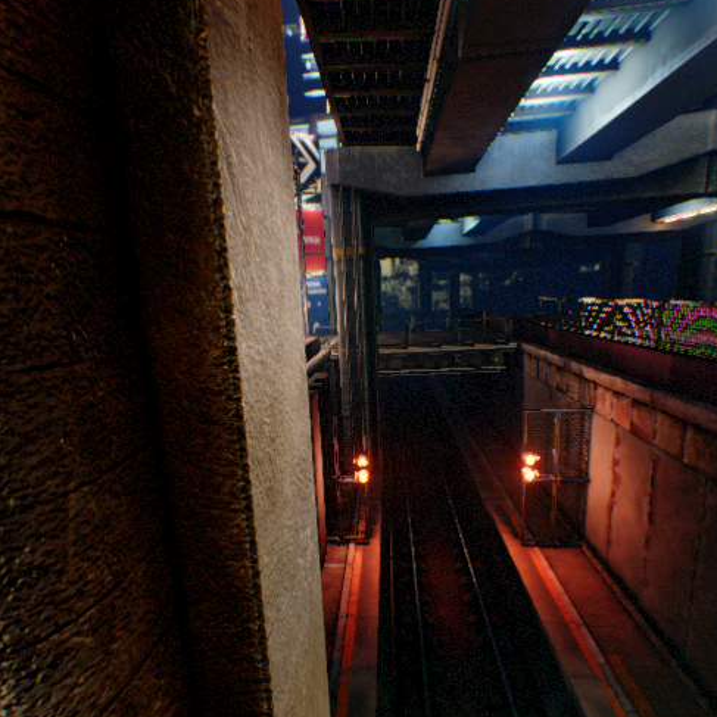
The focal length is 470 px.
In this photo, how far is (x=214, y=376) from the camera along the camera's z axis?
1864 mm

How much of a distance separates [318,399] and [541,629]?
977cm

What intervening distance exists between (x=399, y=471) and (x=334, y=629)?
15.2 metres

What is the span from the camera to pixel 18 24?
1.33 m

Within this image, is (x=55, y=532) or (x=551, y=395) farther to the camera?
(x=551, y=395)

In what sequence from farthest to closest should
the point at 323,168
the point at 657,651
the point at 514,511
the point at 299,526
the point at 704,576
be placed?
the point at 323,168
the point at 514,511
the point at 657,651
the point at 704,576
the point at 299,526

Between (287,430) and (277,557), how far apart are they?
70cm

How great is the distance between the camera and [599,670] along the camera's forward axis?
35.9 ft

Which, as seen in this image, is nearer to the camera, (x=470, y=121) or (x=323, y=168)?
(x=470, y=121)

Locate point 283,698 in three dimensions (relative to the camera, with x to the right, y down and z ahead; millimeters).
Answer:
(-388, 1751, 2243)

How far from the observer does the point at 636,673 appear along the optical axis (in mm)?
10841

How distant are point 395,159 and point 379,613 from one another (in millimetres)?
18000

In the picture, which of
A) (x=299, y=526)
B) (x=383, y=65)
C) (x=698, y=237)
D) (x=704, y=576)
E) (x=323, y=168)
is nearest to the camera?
(x=299, y=526)

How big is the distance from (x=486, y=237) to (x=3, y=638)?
4891cm

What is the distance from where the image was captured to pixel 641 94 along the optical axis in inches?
562

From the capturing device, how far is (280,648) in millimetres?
2239

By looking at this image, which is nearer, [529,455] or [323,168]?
[529,455]

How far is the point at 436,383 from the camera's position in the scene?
4751cm

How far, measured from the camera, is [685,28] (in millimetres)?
12341

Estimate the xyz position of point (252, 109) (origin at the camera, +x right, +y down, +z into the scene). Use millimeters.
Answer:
(-499, -1134, 2265)

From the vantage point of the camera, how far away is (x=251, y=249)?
211 centimetres

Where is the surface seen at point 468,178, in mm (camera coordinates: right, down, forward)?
(4624, -7540, 21357)

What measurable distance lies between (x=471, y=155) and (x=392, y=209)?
199 inches
